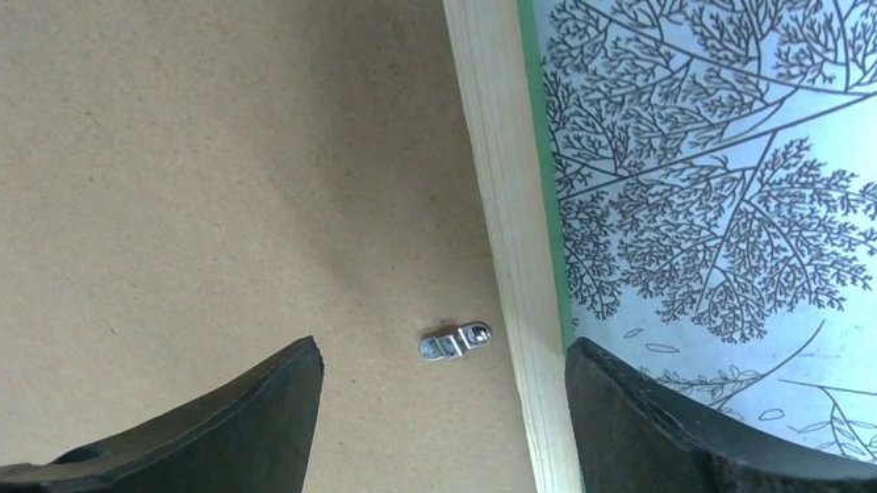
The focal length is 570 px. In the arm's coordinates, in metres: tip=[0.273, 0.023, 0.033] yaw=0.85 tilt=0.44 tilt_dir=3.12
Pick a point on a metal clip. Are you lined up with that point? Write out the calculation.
Metal clip: at (449, 345)
Going straight down, the gripper lands at: (460, 310)
Error right in the picture ~ -0.003 m
Error up in the picture ~ -0.012 m
Picture right, in the arm's axes = (cos(yaw), sin(yaw)) = (cos(0.85), sin(0.85)) = (0.660, 0.751)
Picture up, in the arm's axes = (-sin(yaw), cos(yaw)) = (-0.751, 0.660)
Move = error right * picture right + error up * picture up = -0.003 * (0.660, 0.751) + (-0.012) * (-0.751, 0.660) = (0.007, -0.010) m
New position = tip + move = (0.273, 0.023) + (0.007, -0.010) = (0.280, 0.013) m
Distance to move = sqrt(0.007**2 + (-0.010)**2) = 0.012 m
Lined up (within 0.02 m)? 0.012 < 0.02, so yes
